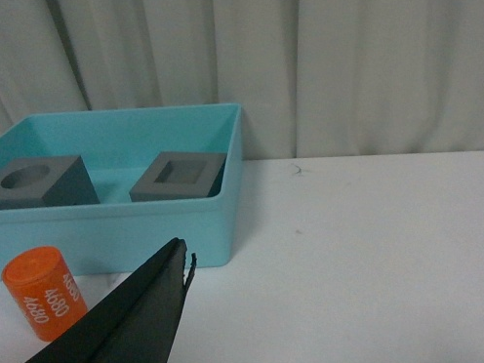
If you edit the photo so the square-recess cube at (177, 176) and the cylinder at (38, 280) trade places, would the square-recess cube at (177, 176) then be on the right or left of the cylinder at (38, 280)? Left.
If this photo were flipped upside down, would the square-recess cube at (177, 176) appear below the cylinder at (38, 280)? Yes.
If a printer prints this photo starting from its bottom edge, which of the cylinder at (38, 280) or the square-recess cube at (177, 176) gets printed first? The cylinder.
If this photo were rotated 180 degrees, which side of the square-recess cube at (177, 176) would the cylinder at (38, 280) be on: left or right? Right.
